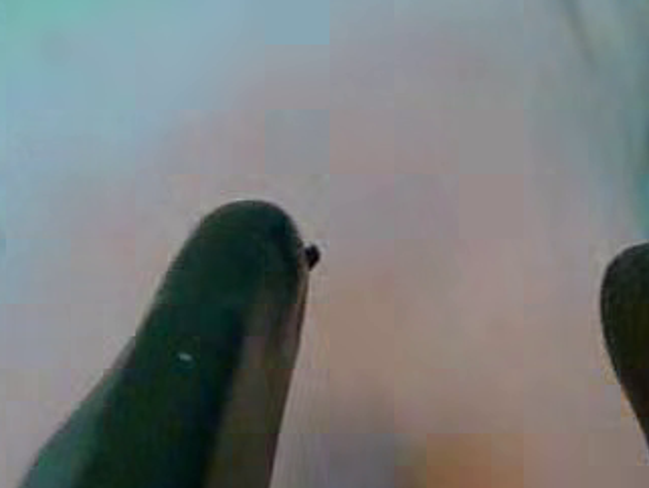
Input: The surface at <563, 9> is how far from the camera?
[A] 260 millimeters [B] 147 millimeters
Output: [A] 260 millimeters
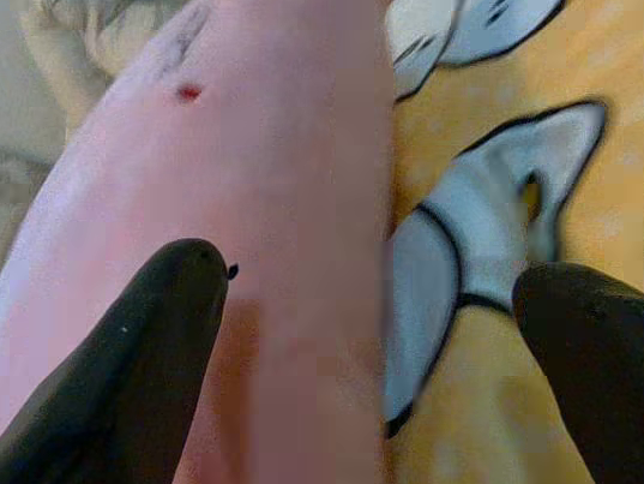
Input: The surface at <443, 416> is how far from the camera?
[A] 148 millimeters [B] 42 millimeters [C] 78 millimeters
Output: [A] 148 millimeters
